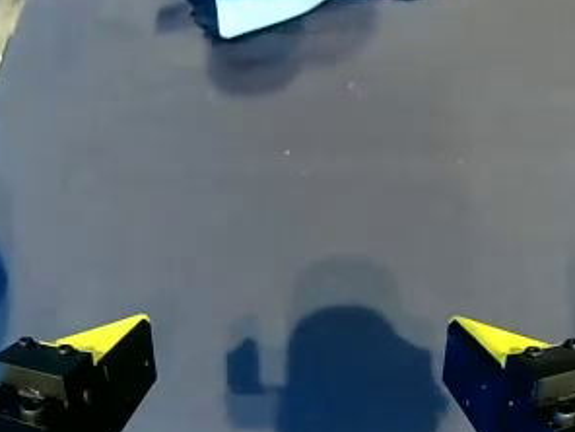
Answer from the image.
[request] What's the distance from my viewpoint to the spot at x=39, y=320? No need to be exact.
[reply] 11 inches
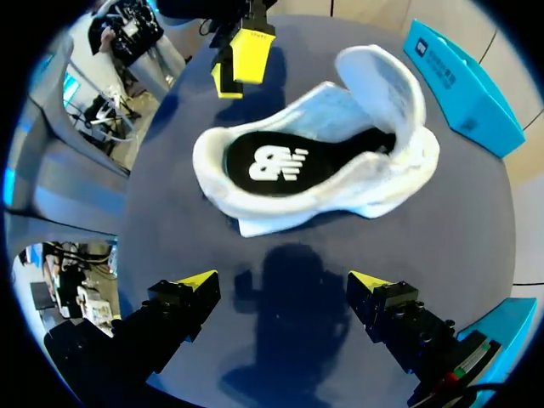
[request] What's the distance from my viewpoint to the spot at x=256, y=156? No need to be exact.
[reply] 6 inches
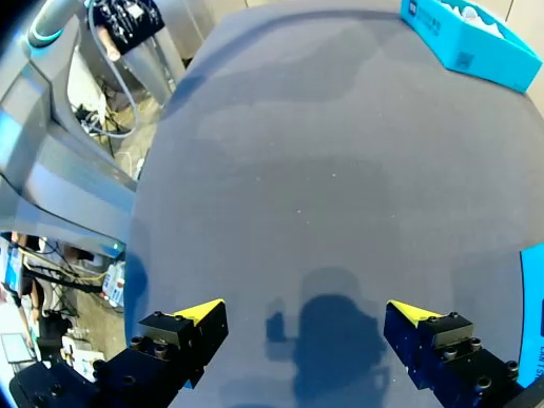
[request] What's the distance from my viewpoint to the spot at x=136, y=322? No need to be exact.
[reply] 11 inches
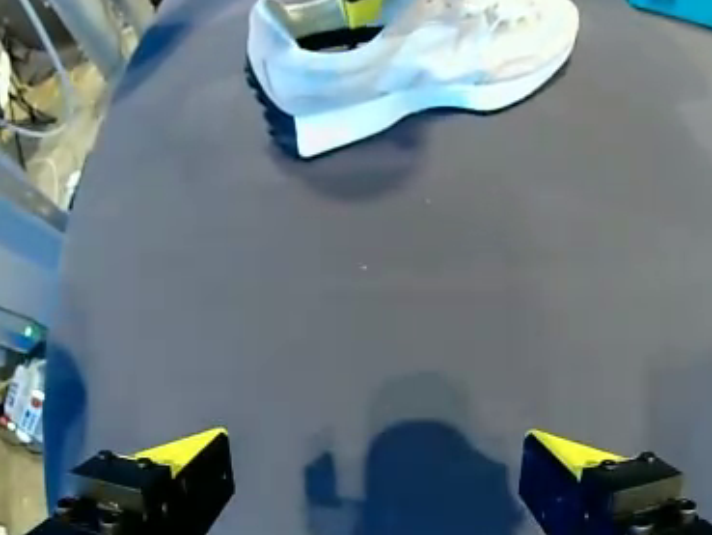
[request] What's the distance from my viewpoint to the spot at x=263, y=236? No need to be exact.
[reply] 12 inches
